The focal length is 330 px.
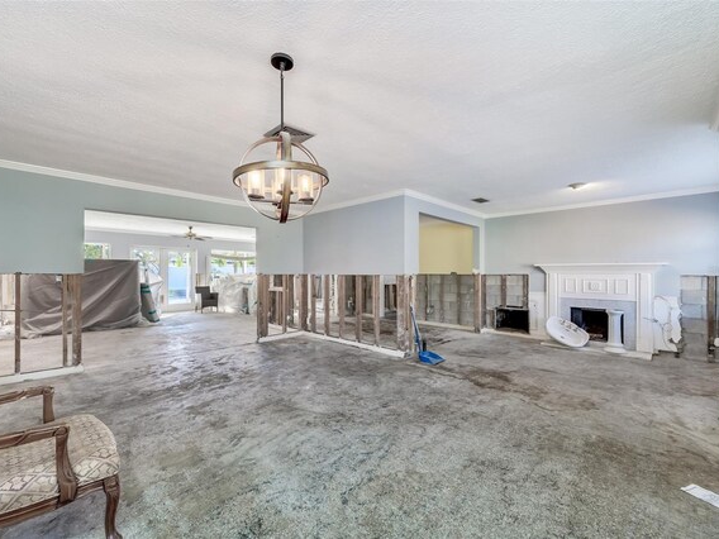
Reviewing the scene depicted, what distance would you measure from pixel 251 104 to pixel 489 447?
3.16 meters

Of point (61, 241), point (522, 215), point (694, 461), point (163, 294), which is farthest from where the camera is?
point (163, 294)

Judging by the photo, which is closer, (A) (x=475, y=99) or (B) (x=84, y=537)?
(B) (x=84, y=537)

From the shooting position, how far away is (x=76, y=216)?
443cm

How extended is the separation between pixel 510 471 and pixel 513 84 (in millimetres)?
2610

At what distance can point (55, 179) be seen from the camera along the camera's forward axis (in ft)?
14.0

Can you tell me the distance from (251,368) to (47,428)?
283cm

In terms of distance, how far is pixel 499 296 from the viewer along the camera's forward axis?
24.1 feet

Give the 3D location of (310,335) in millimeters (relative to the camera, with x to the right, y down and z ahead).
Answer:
(-943, 1272, 6243)

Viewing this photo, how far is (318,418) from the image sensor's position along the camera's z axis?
109 inches

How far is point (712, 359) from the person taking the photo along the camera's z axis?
194 inches

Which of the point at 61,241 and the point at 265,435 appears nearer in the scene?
the point at 265,435

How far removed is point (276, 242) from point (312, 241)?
2.45 feet

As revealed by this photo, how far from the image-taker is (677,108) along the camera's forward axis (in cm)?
275

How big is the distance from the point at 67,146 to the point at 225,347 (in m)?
3.38

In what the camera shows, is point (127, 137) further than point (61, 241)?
No

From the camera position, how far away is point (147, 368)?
4110mm

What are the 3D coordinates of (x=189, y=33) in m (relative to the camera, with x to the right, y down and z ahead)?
(-0.96, -1.33, 1.82)

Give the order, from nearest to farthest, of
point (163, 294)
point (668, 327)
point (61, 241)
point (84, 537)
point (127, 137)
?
point (84, 537)
point (127, 137)
point (61, 241)
point (668, 327)
point (163, 294)

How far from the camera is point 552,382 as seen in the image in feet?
12.5

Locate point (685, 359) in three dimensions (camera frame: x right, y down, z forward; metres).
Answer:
(4.78, 1.33, 5.00)

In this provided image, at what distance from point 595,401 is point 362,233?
408 centimetres

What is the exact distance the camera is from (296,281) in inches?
241
